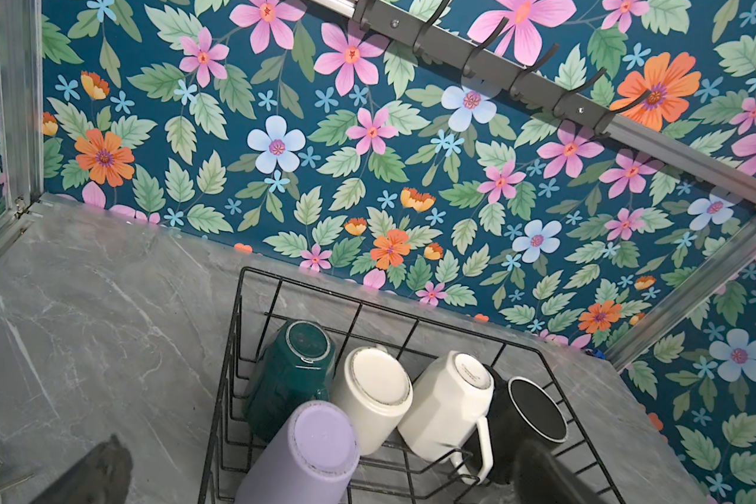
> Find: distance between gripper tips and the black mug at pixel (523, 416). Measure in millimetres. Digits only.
445
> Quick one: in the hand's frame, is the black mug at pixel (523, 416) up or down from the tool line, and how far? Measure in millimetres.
down by 281
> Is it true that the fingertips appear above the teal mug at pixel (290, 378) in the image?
no
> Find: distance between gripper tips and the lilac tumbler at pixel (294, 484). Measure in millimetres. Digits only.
232
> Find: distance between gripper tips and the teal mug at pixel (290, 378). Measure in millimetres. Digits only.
297
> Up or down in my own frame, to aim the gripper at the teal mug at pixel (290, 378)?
down
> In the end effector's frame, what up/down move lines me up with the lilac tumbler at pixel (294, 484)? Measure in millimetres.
down by 194
